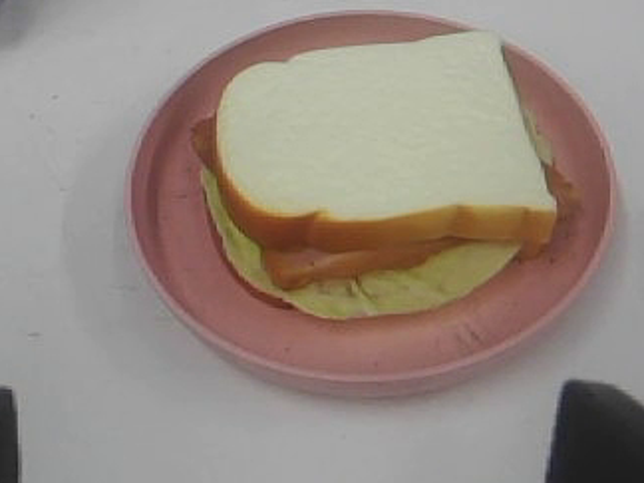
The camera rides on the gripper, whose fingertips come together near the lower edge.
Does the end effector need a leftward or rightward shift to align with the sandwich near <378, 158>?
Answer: right
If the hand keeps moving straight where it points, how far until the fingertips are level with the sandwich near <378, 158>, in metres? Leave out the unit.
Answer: 0.280
